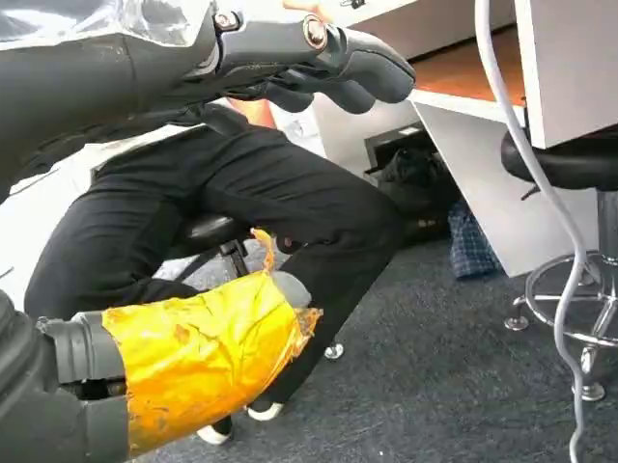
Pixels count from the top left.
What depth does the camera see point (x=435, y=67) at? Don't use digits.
sixty-one centimetres

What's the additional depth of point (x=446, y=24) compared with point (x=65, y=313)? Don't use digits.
thirteen centimetres

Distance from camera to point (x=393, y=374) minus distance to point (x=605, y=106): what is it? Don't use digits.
fifty-nine centimetres

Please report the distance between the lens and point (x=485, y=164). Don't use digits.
ninety-three centimetres

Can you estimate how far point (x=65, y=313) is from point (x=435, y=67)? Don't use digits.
sixty-five centimetres

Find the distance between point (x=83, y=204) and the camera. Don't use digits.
seventy centimetres

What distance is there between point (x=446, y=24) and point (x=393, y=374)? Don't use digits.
sixty-eight centimetres

